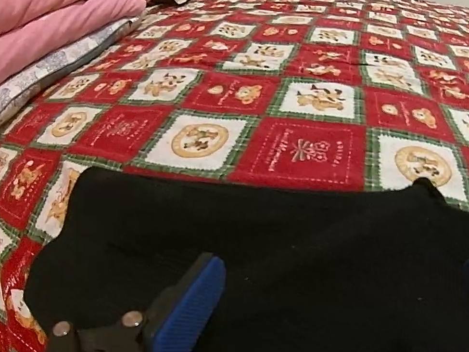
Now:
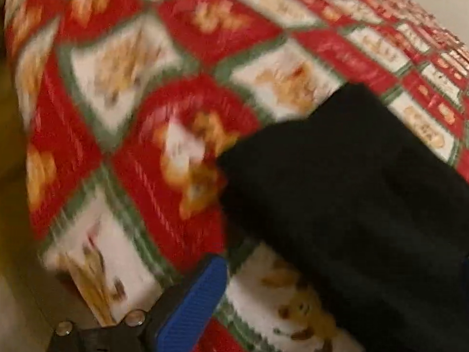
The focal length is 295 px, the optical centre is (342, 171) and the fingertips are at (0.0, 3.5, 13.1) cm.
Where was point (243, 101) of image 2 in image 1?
[42, 241]
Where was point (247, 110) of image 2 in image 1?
[44, 248]
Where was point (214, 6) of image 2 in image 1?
[22, 171]
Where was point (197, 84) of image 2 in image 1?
[21, 249]
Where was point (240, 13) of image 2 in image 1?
[37, 162]
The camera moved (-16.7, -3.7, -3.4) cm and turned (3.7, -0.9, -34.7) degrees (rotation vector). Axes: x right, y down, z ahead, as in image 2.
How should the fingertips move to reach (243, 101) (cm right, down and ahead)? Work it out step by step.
In image 1: (42, 241)
Lens distortion: too large to triangulate
Depth ≈ 17.1 cm
Right of the camera ≈ -6.1 cm
Down from the camera ≈ -4.3 cm
From the fingertips = (right, down, depth) − fingertips = (-6.1, -4.3, 17.1) − (0.0, 3.5, 13.1) = (-6.1, -7.8, 4.0) cm
Between the fingers? no
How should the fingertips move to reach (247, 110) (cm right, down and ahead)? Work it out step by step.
In image 1: (44, 248)
Lens distortion: too large to triangulate
Depth ≈ 16.9 cm
Right of the camera ≈ -5.7 cm
Down from the camera ≈ -3.7 cm
From the fingertips = (right, down, depth) − fingertips = (-5.7, -3.7, 16.9) − (0.0, 3.5, 13.1) = (-5.7, -7.2, 3.8) cm
Between the fingers? no
